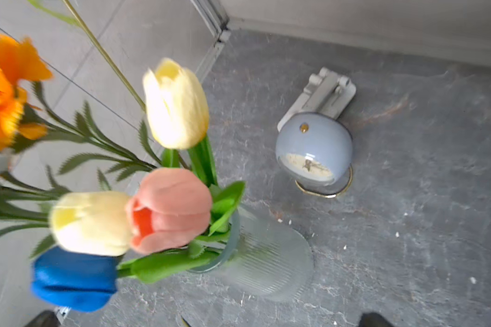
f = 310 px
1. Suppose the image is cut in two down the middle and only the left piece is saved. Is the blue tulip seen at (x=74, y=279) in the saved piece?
Yes
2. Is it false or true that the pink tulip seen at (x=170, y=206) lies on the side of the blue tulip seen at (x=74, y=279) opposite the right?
False
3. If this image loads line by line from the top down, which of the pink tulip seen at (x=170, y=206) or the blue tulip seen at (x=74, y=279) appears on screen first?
The pink tulip
